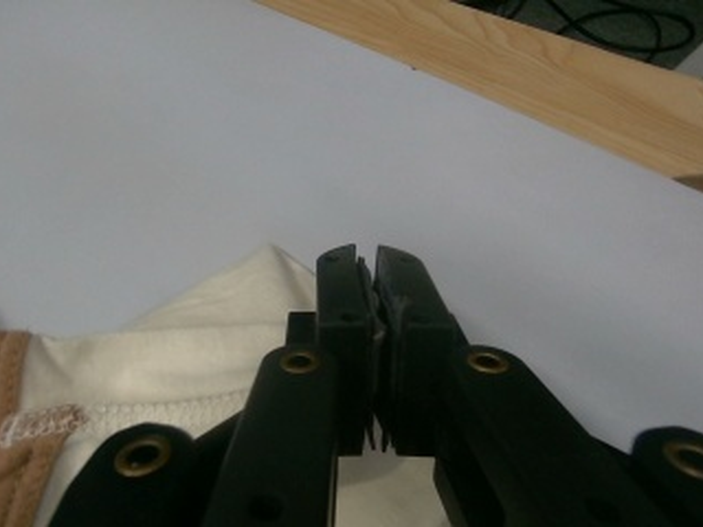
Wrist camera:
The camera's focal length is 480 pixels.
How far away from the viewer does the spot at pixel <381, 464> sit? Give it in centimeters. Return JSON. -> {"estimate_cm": 14.2}
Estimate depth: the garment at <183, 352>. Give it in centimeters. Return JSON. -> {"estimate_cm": 16.3}
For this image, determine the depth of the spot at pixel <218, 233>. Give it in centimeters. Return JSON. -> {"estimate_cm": 19.9}
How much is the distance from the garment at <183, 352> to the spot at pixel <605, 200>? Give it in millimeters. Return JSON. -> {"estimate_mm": 171}
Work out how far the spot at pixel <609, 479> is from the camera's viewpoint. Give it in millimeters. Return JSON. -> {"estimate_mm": 53}
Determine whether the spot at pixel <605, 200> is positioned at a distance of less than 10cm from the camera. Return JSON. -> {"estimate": false}
